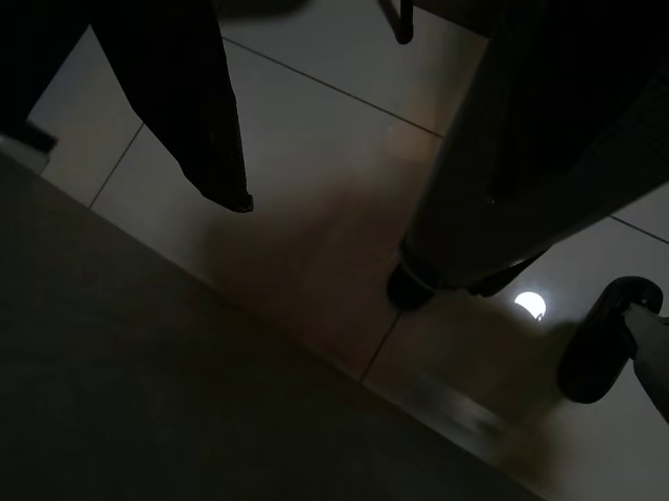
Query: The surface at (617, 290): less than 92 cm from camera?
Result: Yes
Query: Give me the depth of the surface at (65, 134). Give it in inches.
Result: 30.7 in
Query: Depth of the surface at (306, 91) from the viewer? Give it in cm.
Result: 71.0 cm
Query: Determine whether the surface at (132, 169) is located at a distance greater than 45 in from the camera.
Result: No
